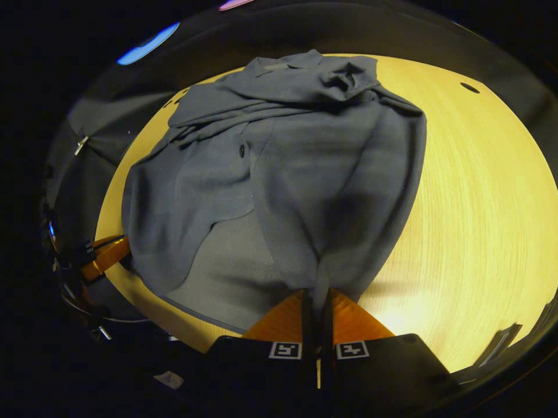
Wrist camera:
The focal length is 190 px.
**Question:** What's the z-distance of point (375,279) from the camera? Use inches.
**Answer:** 5.1 inches.

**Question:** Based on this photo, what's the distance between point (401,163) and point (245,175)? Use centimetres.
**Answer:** They're about 15.5 centimetres apart.

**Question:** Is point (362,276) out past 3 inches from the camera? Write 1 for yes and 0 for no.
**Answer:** 1

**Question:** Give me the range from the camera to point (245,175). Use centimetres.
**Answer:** About 18.4 centimetres.

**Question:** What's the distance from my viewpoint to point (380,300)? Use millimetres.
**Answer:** The depth is 121 millimetres.

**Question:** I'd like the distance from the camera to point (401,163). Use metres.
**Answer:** Estimated at 0.146 metres.

